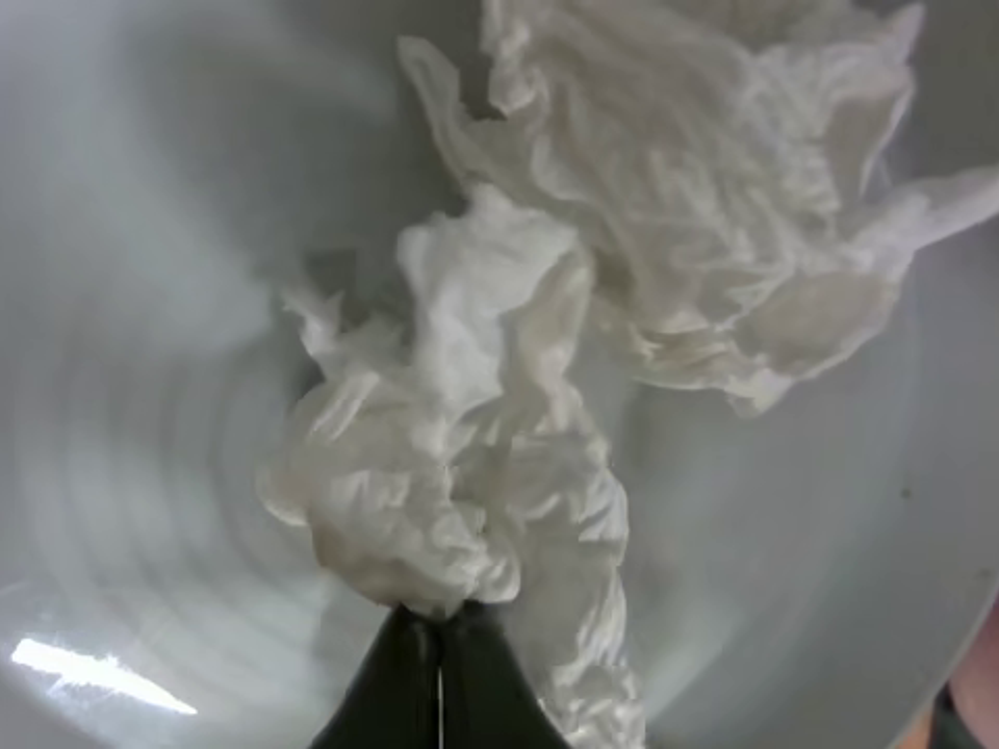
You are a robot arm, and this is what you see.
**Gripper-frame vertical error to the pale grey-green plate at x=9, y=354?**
Up by 3.4 centimetres

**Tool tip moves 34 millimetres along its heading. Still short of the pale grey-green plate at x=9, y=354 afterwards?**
No

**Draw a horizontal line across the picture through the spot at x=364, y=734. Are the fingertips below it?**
No

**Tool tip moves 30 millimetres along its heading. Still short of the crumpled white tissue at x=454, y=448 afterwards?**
No

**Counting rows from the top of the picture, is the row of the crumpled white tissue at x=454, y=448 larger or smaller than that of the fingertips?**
Smaller

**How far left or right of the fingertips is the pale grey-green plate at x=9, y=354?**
Left by 6.0 centimetres

